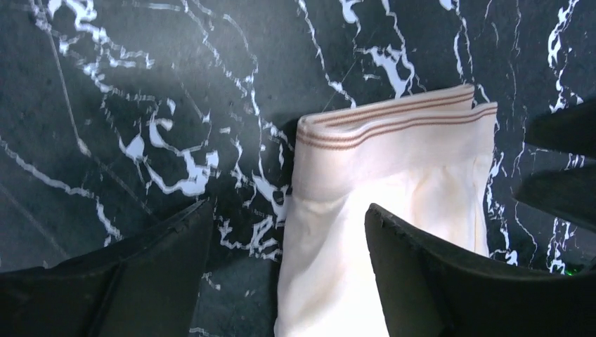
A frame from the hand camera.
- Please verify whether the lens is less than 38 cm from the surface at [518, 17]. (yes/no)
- Yes.
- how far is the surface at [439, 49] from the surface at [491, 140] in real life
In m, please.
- 0.08 m.
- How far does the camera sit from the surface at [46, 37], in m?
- 0.11 m.
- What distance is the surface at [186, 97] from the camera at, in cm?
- 14 cm.
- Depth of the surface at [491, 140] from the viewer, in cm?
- 22 cm.
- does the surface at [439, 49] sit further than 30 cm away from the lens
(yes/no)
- No.
